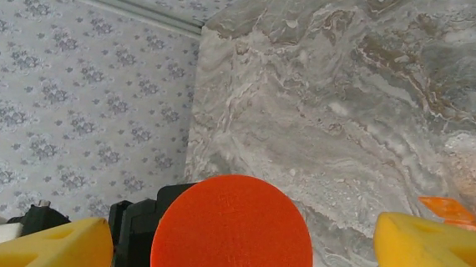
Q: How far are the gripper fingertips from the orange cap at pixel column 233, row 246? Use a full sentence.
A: From the end effector fingertips to the orange cap at pixel column 233, row 246 it is 1.0 centimeters.
